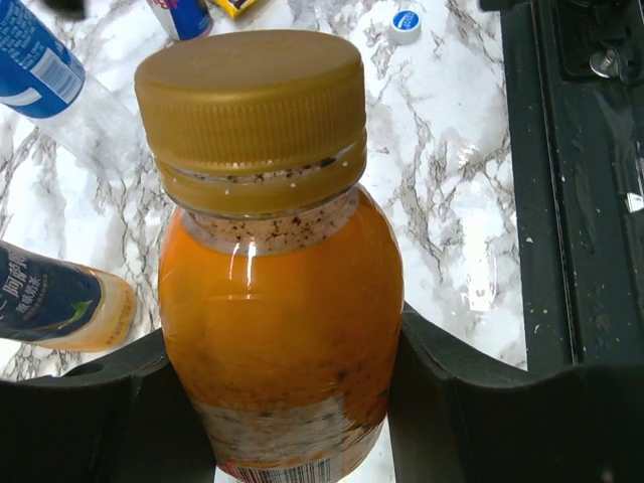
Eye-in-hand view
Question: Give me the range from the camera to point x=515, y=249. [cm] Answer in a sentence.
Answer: The range from the camera to point x=515, y=249 is 31.2 cm.

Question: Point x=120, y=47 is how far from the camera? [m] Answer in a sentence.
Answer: The range from the camera to point x=120, y=47 is 0.440 m.

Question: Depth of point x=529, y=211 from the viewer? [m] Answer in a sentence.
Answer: Point x=529, y=211 has a depth from the camera of 0.326 m.

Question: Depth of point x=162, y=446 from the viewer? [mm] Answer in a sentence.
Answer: Seen from the camera, point x=162, y=446 lies at a depth of 80 mm.

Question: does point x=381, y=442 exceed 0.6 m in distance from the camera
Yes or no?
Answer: no

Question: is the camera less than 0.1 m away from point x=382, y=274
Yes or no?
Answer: yes

